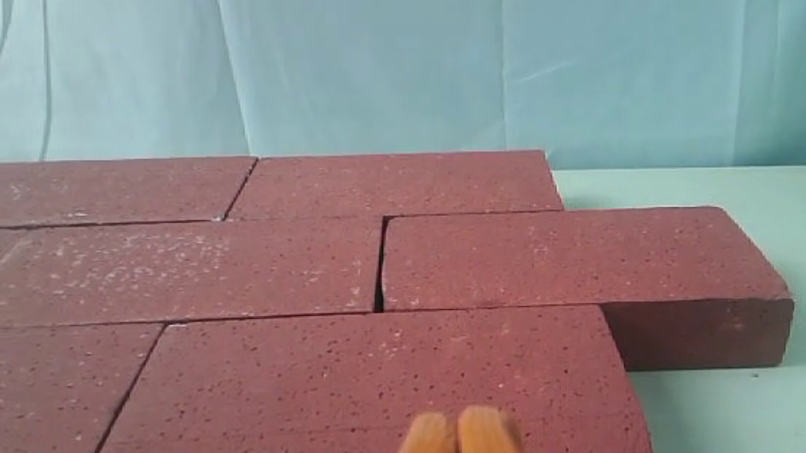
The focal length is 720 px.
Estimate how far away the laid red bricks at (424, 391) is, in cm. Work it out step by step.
Physical size ≈ 23.6 cm
Endpoints: (125, 405), (629, 382)
Size in pixels = √((629 − 125)² + (405 − 382)²) = 505 px
Distance from the camera = focal length × physical size / size in pixels = 720 × 23.6 / 505 = 33.6 cm
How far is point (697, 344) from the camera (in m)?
0.42
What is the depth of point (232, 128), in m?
0.69
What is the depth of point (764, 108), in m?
0.66
